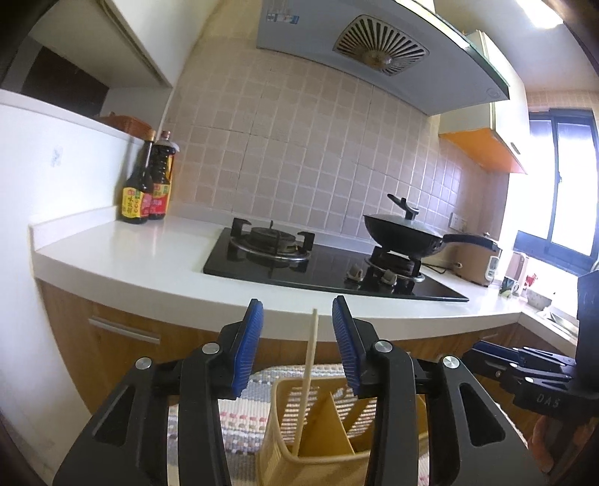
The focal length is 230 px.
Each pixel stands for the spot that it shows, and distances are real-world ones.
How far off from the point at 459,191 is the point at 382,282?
0.979 metres

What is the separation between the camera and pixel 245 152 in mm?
796

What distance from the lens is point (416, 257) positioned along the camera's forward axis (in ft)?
2.181

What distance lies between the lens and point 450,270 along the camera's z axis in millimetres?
1073

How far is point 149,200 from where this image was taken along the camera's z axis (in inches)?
21.85

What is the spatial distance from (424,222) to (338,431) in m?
1.131

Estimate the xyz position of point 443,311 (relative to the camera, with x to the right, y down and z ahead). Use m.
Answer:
(0.330, 0.147, 0.442)

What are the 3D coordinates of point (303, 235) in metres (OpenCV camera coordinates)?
(0.012, -0.037, 0.666)

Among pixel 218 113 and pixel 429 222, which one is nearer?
pixel 218 113

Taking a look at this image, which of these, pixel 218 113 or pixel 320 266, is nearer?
pixel 320 266

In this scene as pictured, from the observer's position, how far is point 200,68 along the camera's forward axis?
2.131 feet

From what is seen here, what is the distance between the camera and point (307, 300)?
36.8 centimetres

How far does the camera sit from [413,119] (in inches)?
35.40

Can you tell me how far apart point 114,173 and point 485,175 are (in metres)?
1.874

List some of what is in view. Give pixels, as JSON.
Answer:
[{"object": "ceiling lamp", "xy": [539, 11]}, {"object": "window", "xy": [562, 186]}]

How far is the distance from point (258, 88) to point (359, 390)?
967 mm

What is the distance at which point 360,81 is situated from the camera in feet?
2.627

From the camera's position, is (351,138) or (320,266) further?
(351,138)
